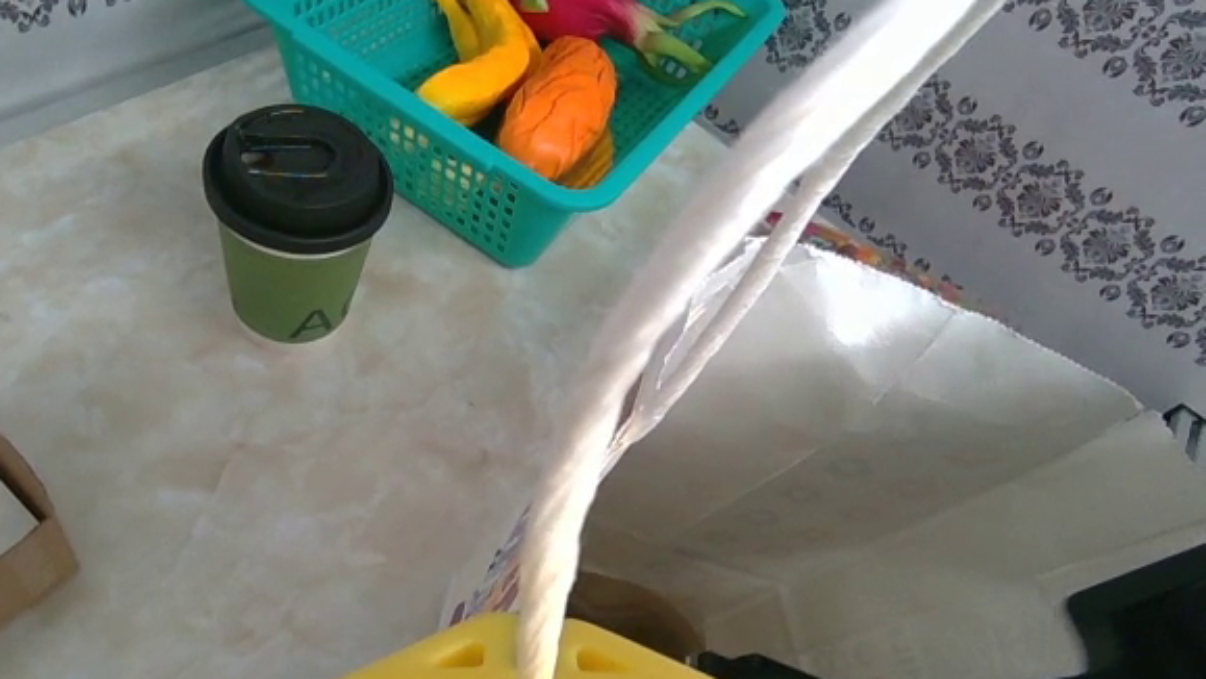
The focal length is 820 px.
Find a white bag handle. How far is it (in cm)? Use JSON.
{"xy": [811, 136], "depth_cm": 5.1}
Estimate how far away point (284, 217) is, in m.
0.366
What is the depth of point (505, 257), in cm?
53.4
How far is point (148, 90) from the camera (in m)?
0.560
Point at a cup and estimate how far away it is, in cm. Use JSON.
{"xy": [296, 180], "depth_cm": 37.5}
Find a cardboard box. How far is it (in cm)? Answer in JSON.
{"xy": [19, 575], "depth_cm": 32.8}
